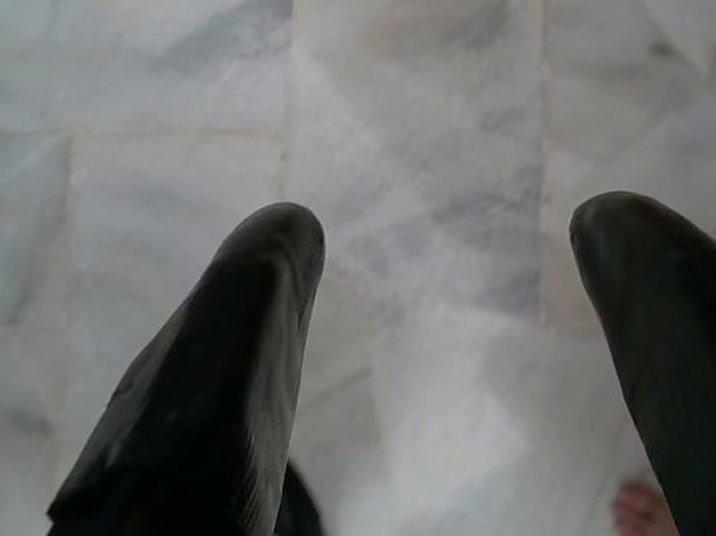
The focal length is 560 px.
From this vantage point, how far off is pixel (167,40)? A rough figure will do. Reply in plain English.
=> In camera coordinates, pixel (167,40) has a depth of 714mm.
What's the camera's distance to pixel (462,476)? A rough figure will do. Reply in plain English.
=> Pixel (462,476) sits 657mm from the camera.
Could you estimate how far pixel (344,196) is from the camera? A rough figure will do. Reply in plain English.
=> The distance from the camera to pixel (344,196) is 685mm.
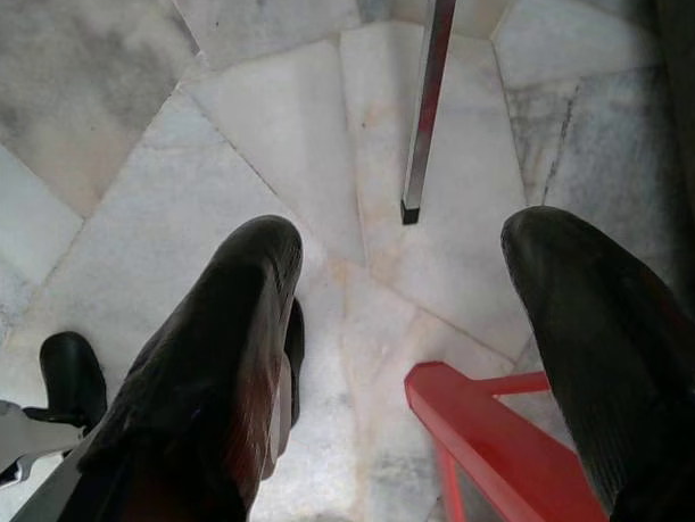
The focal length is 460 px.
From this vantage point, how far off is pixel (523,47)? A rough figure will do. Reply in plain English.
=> In camera coordinates, pixel (523,47) has a depth of 674mm.
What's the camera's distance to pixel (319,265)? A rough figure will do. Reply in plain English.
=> Pixel (319,265) sits 652mm from the camera.
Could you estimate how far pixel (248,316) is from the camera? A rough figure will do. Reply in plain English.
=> The distance from the camera to pixel (248,316) is 66mm.
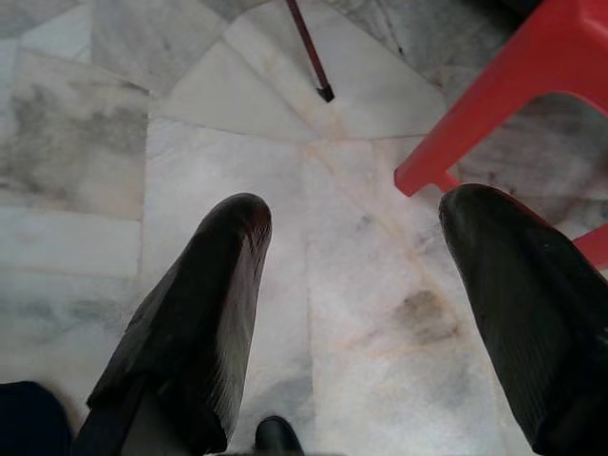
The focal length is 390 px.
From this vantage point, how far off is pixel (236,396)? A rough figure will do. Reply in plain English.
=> In camera coordinates, pixel (236,396) has a depth of 80mm.
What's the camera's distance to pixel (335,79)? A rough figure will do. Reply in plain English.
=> Pixel (335,79) sits 810mm from the camera.
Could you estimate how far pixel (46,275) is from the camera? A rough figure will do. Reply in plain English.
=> The distance from the camera to pixel (46,275) is 719mm.
